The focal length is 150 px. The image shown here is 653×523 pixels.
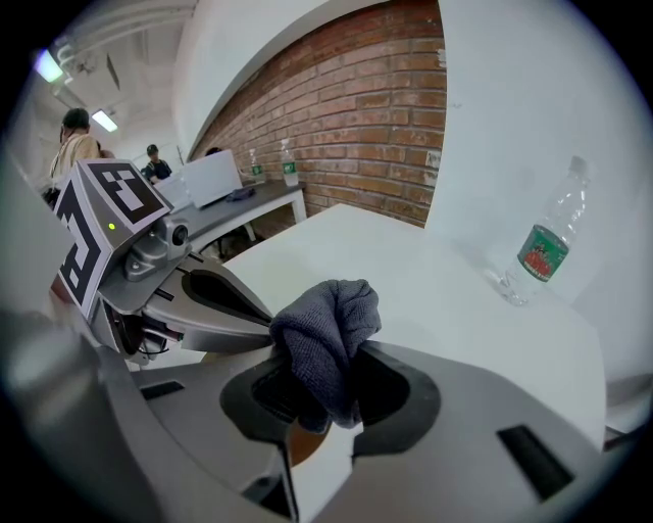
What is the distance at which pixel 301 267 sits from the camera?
0.844ft

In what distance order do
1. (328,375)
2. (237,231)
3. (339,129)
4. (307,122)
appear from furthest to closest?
(237,231) > (307,122) > (339,129) > (328,375)

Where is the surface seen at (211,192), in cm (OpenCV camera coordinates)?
(-65.6, -38.9, 68.6)

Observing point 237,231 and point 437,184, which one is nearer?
point 437,184

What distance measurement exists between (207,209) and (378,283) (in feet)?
2.935

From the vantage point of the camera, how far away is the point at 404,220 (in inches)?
20.41

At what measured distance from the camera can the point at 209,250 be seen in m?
1.967

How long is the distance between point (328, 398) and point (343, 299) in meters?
0.064

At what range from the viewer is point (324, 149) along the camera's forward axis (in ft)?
1.830

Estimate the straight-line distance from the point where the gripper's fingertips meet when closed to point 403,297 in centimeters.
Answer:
13.9

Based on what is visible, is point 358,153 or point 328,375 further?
point 358,153

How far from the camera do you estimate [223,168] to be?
2.189 feet

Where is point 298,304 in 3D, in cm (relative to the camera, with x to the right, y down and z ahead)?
(-2.0, 2.7, 9.5)

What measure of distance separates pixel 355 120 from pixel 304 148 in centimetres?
29.4

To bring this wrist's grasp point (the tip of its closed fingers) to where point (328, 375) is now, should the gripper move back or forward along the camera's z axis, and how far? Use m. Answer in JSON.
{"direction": "back", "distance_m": 0.029}

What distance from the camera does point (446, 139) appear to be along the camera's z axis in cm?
19.1

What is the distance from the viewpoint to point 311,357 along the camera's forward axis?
77mm

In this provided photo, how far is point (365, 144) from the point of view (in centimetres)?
44.9

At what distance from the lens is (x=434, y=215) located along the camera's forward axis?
0.286 m

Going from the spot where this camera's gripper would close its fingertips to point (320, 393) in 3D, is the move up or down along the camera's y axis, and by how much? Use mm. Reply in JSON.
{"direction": "down", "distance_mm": 23}

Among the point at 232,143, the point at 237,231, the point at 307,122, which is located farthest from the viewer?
the point at 237,231

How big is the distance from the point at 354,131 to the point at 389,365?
2.093 ft

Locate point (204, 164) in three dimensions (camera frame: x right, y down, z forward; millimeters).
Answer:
(-653, -508, 587)

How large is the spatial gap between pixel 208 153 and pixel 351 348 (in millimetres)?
2161

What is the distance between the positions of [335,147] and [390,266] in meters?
0.546

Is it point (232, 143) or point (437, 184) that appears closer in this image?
point (437, 184)

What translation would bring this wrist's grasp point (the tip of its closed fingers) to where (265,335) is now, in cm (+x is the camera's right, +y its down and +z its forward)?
(-4.7, 0.8, 1.0)
